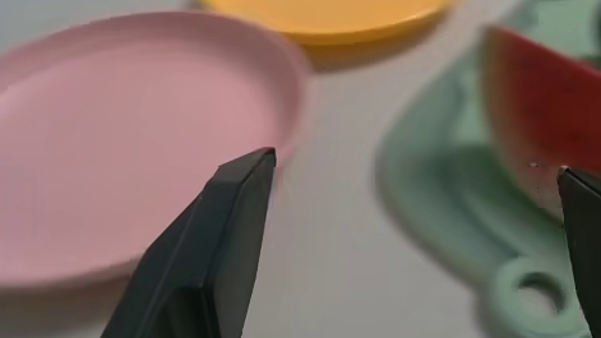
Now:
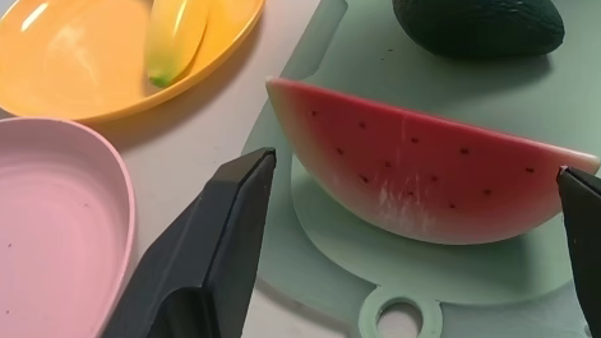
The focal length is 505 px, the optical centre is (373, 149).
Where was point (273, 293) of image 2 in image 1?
[407, 232]
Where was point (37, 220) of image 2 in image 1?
[205, 102]
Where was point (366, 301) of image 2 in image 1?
[505, 267]
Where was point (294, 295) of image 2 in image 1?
[428, 239]
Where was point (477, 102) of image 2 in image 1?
out of view
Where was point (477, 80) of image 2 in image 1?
out of view
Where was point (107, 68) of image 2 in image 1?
[297, 8]
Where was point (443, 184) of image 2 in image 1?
out of view
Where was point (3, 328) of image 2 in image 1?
[153, 174]
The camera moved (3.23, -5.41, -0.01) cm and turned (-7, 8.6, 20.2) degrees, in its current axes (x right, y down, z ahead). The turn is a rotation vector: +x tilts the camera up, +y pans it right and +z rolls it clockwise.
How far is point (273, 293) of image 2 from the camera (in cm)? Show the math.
Same point in image 1: (407, 232)
Lens distortion: small
Without the rotation = (407, 232) rotated by (7, -8.6, -20.2) degrees = (348, 167)
Disparity in y = 167 − 293 = -126 px
Pixels from centre = 167 − 149 = 18 px
Depth = (focal length × move down − pixels from centre × move ahead) ÷ disparity = (505 × (-5.41) − 18 × (-0.01)) ÷ (-126) = (-2732.05 − (-0.18)) ÷ (-126) = -2731.87 ÷ (-126) = 21.7 cm
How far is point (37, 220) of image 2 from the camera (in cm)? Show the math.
Same point in image 1: (205, 102)
Lens distortion: small
Without the rotation = (205, 102) rotated by (7, -8.6, -20.2) degrees = (97, 115)
Disparity in y = 115 − 220 = -105 px
Pixels from centre = 115 − 149 = -34 px
Depth = (focal length × move down − pixels from centre × move ahead) ÷ disparity = (505 × (-5.41) − (-34) × (-0.01)) ÷ (-105) = (-2732.05 − 0.34) ÷ (-105) = -2732.39 ÷ (-105) = 26.0 cm
